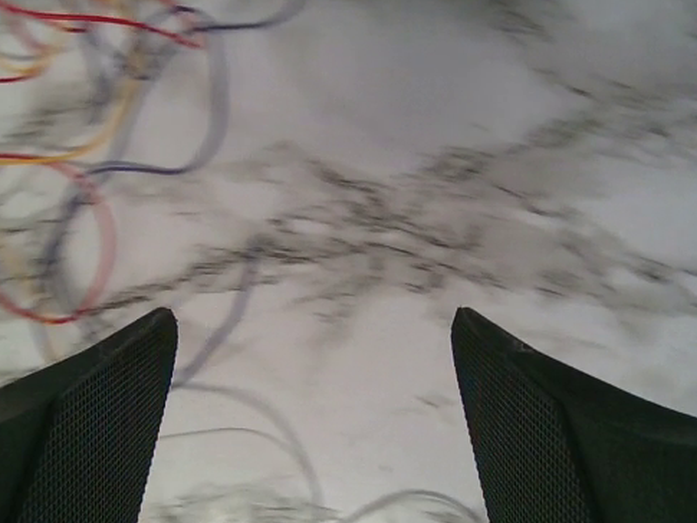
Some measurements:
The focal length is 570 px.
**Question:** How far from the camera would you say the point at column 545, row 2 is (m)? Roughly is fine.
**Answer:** 0.23 meters

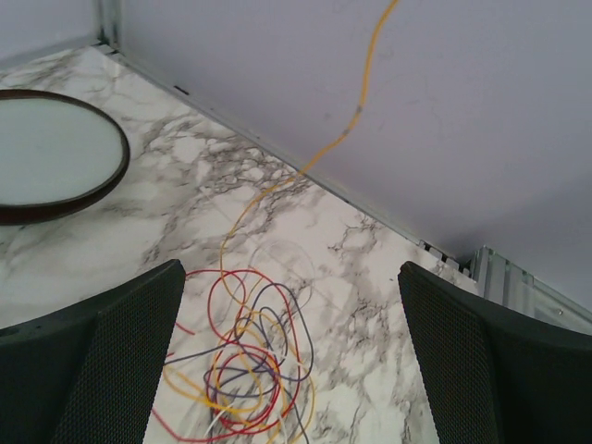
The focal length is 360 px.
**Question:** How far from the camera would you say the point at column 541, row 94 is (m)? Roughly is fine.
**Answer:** 0.41 meters

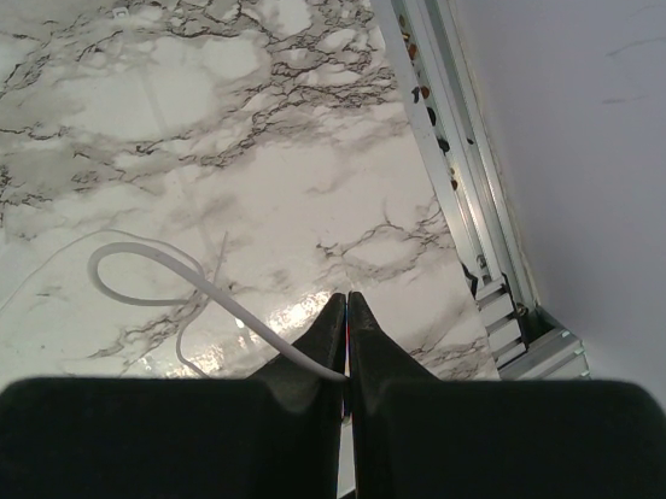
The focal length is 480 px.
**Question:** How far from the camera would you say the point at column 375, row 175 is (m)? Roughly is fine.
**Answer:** 0.33 meters

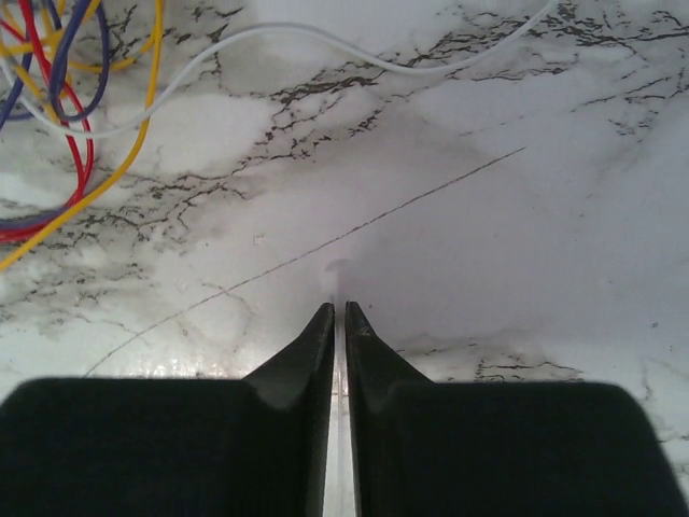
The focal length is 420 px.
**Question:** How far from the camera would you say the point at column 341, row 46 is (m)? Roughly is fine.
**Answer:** 0.13 meters

